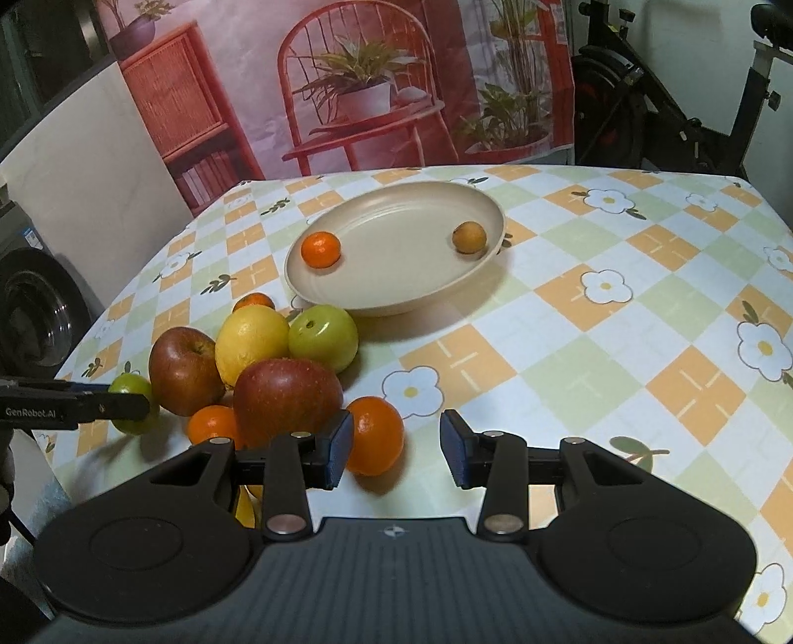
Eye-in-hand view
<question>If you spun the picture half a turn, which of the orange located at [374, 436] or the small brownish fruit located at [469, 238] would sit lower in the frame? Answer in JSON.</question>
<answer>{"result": "the small brownish fruit"}</answer>
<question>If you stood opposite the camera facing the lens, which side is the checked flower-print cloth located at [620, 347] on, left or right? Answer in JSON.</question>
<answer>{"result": "left"}</answer>
